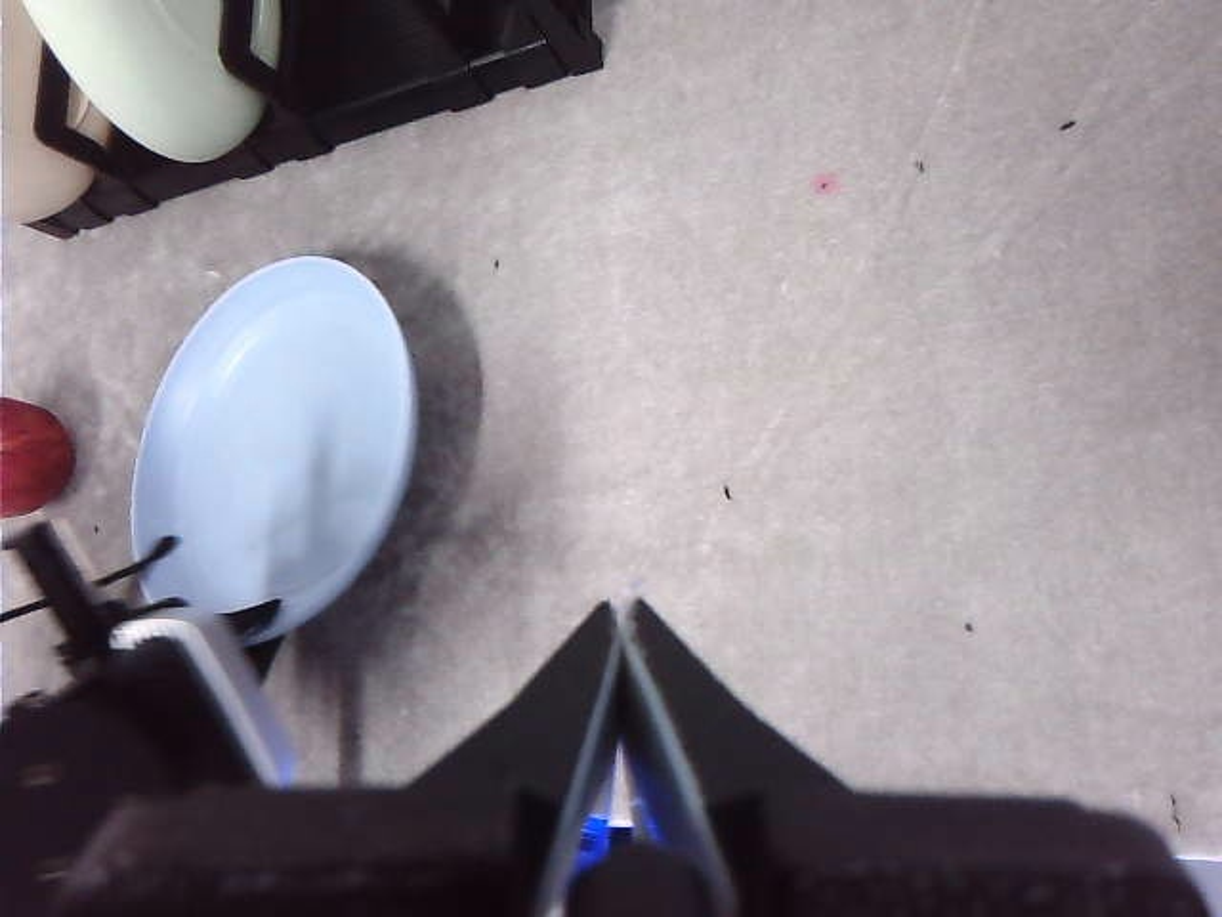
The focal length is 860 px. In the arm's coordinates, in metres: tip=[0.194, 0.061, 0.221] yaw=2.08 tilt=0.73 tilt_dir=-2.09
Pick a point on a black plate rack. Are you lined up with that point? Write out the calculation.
Black plate rack: pixel (411, 60)
Going straight down, the gripper lands at: (854, 650)
Error right in the image ≈ -0.206 m
Error up in the image ≈ 0.296 m
Image right, in the arm's axes = (cos(yaw), sin(yaw)) = (cos(2.08), sin(2.08)) = (-0.487, 0.873)
Image up, in the arm's axes = (-sin(yaw), cos(yaw)) = (-0.873, -0.487)
Move = error right * image right + error up * image up = -0.206 * (-0.487, 0.873) + 0.296 * (-0.873, -0.487) = (-0.158, -0.324) m
New position = tip + move = (0.194, 0.061) + (-0.158, -0.324) = (0.036, -0.263) m
Distance to move = sqrt((-0.158)^2 + (-0.324)^2) = 0.360 m
Lined up (within 0.02 m)? 0.360 >= 0.02, so no
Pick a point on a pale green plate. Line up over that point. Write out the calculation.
Pale green plate: pixel (144, 67)
Going straight down, the gripper lands at: (854, 650)
Error right in the image ≈ -0.264 m
Error up in the image ≈ 0.238 m
Image right, in the arm's axes = (cos(yaw), sin(yaw)) = (cos(2.08), sin(2.08)) = (-0.487, 0.873)
Image up, in the arm's axes = (-sin(yaw), cos(yaw)) = (-0.873, -0.487)
Move = error right * image right + error up * image up = -0.264 * (-0.487, 0.873) + 0.238 * (-0.873, -0.487) = (-0.079, -0.346) m
New position = tip + move = (0.194, 0.061) + (-0.079, -0.346) = (0.115, -0.285) m
Distance to move = sqrt((-0.079)^2 + (-0.346)^2) = 0.355 m
Lined up before moving (within 0.02 m)? 0.355 >= 0.02, so no
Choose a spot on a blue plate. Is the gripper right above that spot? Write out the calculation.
Blue plate: pixel (275, 438)
Going straight down, the gripper lands at: (854, 650)
Error right in the image ≈ -0.297 m
Error up in the image ≈ 0.108 m
Image right, in the arm's axes = (cos(yaw), sin(yaw)) = (cos(2.08), sin(2.08)) = (-0.487, 0.873)
Image up, in the arm's axes = (-sin(yaw), cos(yaw)) = (-0.873, -0.487)
Move = error right * image right + error up * image up = -0.297 * (-0.487, 0.873) + 0.108 * (-0.873, -0.487) = (0.050, -0.312) m
New position = tip + move = (0.194, 0.061) + (0.050, -0.312) = (0.244, -0.251) m
Distance to move = sqrt(0.050^2 + (-0.312)^2) = 0.316 m
Lined up (within 0.02 m)? 0.316 >= 0.02, so no
